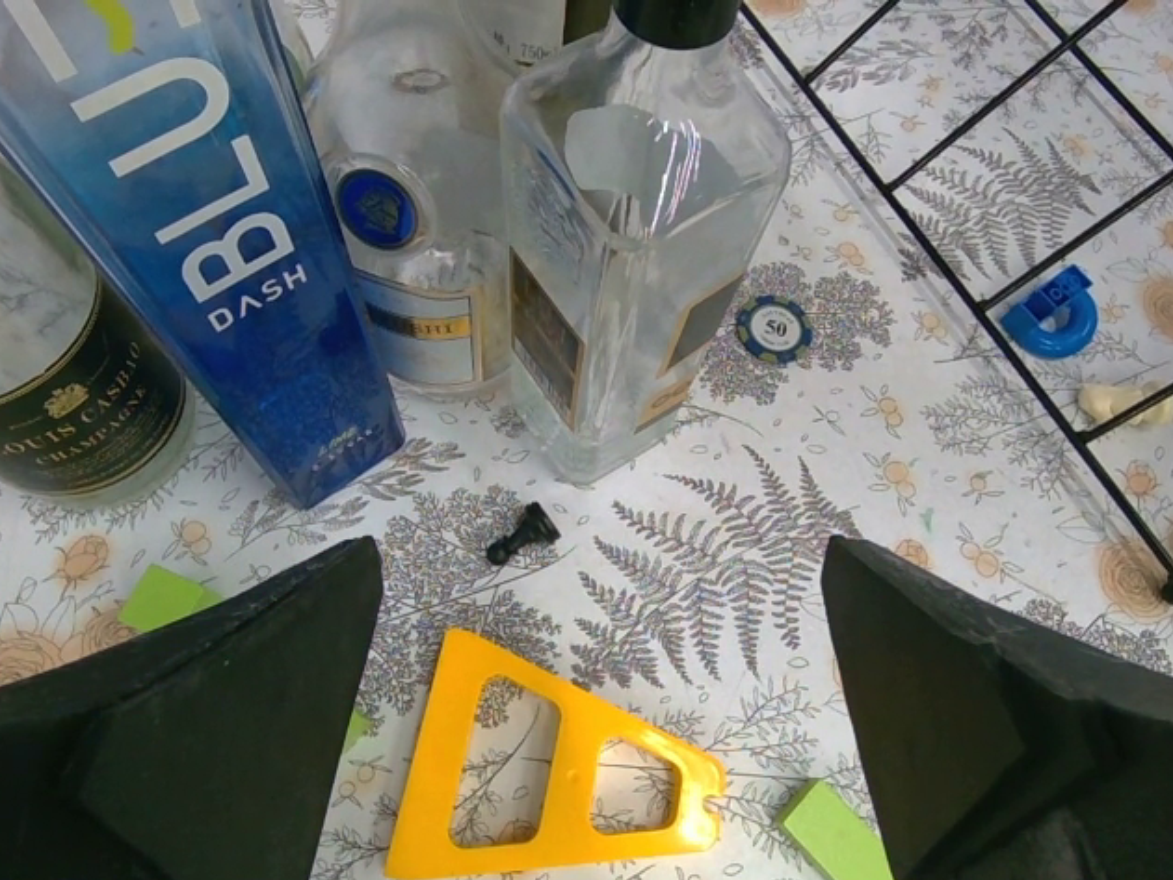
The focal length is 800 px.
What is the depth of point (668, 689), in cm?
34.7
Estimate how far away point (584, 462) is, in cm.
34.8
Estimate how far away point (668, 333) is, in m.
0.263
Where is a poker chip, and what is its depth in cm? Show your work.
Pixel: (774, 330)
Edge pixels: (737, 330), (813, 330)
Size in the image = 813 − 737 = 76 px
Physical size ≈ 4.1 cm
Distance = focal length × physical size / size in the image = 800 × 4.1 / 76 = 43.2 cm
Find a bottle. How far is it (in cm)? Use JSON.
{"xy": [644, 138], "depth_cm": 19.7}
